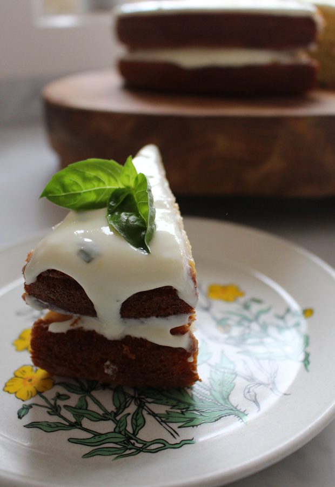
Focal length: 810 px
[request] Judging by the image, how wide do you think the small basil leaf on icing located at (84,184) is in cm?
[reply] 2.1 cm.
[request] Camera distance of the slice of cake located at (117,295)?
(A) 31.1 cm
(B) 45.6 cm
(C) 21.3 cm
(D) 66.7 cm
[reply] A
[request] For this image, determine the depth of the small basil leaf on icing located at (84,184).
(A) 72.2 cm
(B) 34.2 cm
(C) 16.2 cm
[reply] B
[request] Is the width of the slice of cake located at (117,295) above 20 cm?
(A) No
(B) Yes
[reply] A
[request] How long is the green herb garnish please?
(A) 6.8 cm
(B) 4.4 cm
[reply] B
[request] If you measured straight from the green herb garnish located at (108,195) to the small basil leaf on icing located at (84,184) with a ruler, what would you get in cm?
[reply] 1.1 cm.
[request] length the small basil leaf on icing located at (84,184) please
(A) 15.9 cm
(B) 7.6 cm
(C) 3.6 cm
[reply] C
